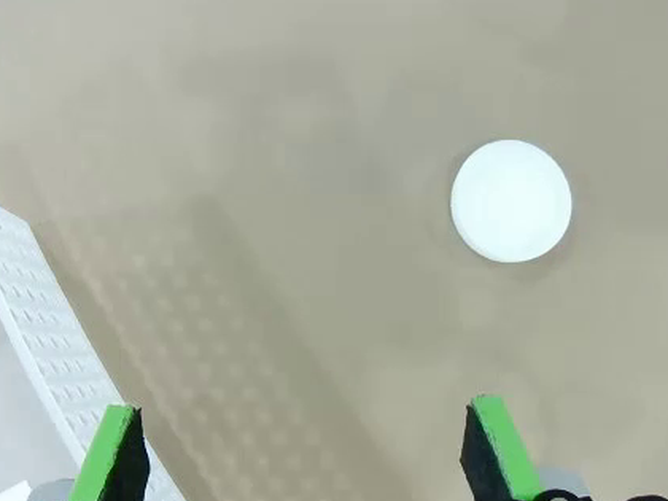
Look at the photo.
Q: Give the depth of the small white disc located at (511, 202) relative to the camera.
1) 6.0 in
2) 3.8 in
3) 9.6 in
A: 3
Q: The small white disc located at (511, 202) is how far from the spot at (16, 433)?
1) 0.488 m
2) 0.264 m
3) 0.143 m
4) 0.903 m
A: 2
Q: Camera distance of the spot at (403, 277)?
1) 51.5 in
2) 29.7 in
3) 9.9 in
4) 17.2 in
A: 3
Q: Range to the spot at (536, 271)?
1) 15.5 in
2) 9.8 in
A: 2
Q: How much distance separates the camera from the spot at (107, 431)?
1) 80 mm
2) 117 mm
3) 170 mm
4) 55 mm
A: 2
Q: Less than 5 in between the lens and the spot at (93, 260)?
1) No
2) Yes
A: 1
